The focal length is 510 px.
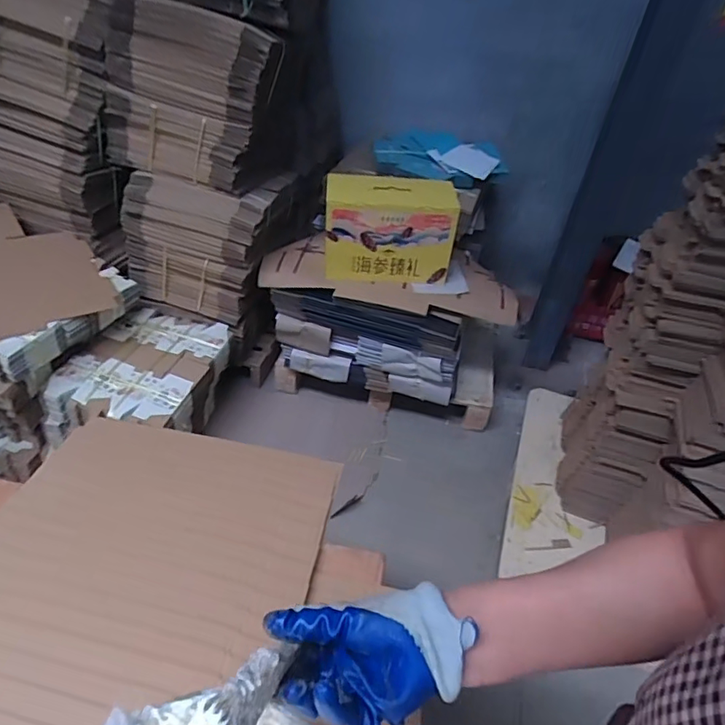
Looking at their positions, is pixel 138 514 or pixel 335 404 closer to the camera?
pixel 138 514

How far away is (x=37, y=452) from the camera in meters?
1.585

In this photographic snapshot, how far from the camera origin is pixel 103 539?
673mm

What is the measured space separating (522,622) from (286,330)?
1.497m

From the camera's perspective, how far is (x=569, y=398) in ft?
6.384

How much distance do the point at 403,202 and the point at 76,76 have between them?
101.4 centimetres

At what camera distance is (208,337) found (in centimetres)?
172.4

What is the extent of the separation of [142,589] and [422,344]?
119.2 cm

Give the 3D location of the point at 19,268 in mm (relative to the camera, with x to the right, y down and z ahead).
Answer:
(-1025, -281, 1526)

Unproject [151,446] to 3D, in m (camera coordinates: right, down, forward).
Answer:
(-0.339, 0.134, 0.821)

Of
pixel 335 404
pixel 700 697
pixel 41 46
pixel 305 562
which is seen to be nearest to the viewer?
pixel 700 697

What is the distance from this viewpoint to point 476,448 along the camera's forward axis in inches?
76.08

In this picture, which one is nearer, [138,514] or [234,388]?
[138,514]

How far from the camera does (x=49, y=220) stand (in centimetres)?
174.4

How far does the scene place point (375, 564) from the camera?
2.264 feet

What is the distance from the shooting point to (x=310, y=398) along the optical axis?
2.058m

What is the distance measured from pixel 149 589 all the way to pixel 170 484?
0.180m

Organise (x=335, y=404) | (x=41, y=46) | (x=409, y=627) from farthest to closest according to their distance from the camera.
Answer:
1. (x=335, y=404)
2. (x=41, y=46)
3. (x=409, y=627)

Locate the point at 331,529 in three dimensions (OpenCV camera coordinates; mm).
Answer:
(-93, 508, 1563)

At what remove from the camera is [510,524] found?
1493 millimetres

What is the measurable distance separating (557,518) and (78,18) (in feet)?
6.417

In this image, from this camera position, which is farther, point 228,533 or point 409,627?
point 228,533

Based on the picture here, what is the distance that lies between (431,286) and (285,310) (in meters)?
0.496
